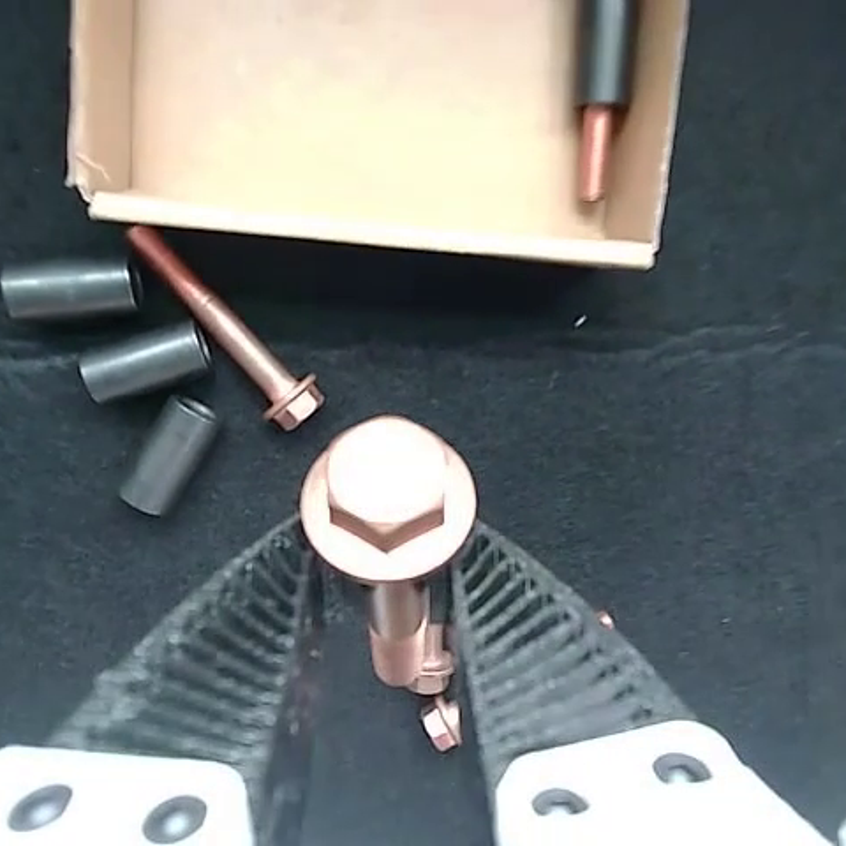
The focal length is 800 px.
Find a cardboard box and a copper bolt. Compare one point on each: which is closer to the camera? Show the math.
Cardboard box: at (349, 106), depth ~ 23.0 cm
Copper bolt: at (386, 496), depth ~ 9.9 cm
Compare the depths: 9.9 < 23.0
Closer to the camera: copper bolt
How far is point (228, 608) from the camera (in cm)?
10.0
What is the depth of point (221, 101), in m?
0.224
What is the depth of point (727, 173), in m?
0.248
